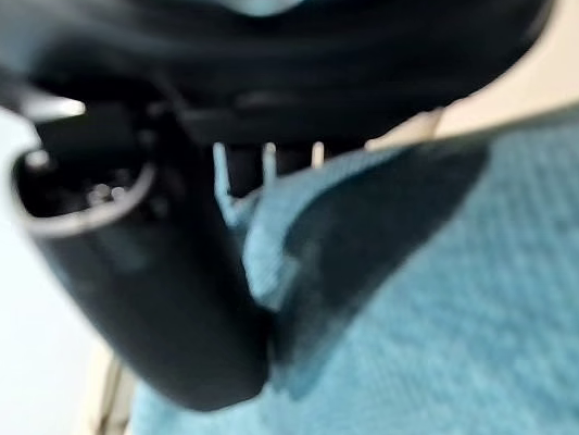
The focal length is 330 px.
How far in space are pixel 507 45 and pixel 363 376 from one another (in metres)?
0.07

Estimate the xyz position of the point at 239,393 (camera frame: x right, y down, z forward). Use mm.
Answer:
(-14, 48, 90)

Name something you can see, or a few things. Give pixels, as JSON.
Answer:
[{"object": "teal cloth", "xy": [463, 312]}]

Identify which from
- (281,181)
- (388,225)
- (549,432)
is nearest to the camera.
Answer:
(549,432)

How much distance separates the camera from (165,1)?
4.2 centimetres

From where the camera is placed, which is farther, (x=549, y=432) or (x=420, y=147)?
(x=420, y=147)

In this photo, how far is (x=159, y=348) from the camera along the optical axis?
73 millimetres

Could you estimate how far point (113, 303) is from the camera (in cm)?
6.4

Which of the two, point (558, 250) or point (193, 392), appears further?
point (193, 392)

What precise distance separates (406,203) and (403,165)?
10mm

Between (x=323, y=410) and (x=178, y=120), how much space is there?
2.84 inches

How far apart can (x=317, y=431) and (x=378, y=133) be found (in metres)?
0.07

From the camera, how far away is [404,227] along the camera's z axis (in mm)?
72

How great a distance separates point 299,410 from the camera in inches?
3.32

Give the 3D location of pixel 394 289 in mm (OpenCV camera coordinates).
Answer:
(22, 15, 70)

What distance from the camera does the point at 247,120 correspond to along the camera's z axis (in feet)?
0.19

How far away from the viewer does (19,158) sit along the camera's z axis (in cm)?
6.0

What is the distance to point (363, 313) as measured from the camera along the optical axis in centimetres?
7.3
